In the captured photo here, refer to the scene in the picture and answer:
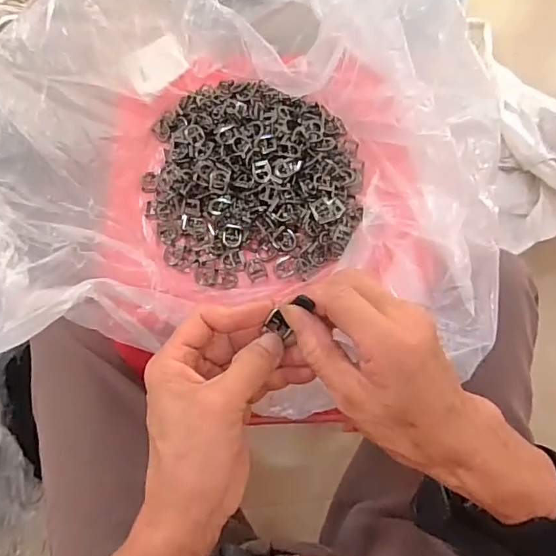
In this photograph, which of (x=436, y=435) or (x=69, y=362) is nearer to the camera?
(x=436, y=435)

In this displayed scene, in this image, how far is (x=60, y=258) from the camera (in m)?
0.35

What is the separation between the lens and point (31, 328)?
329 millimetres

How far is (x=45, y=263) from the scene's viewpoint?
339 millimetres

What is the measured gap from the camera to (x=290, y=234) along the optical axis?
0.42 meters

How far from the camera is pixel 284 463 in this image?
0.82 metres

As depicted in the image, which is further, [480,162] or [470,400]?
[480,162]

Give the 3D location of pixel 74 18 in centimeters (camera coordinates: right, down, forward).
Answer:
(-17.9, -22.7, 38.8)

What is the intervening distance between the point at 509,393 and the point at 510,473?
184 mm

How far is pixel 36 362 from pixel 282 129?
341 millimetres

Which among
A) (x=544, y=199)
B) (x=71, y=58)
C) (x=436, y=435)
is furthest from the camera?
(x=544, y=199)

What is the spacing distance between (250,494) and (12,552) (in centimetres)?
33.5

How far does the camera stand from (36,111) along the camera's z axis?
1.213ft

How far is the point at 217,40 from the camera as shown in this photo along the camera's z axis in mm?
419

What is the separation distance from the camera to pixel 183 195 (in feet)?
1.42

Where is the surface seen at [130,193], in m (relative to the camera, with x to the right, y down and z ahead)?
(-0.138, -0.081, 0.437)

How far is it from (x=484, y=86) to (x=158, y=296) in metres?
0.30

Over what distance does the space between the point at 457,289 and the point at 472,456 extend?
0.15 m

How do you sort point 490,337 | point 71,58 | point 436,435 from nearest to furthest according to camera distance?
point 436,435 → point 490,337 → point 71,58

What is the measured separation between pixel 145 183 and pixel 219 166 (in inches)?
2.87

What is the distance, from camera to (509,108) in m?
0.99

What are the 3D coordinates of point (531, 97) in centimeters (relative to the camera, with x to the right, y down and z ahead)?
(53.2, -38.5, 99.9)

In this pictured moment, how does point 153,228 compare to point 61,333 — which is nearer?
point 153,228
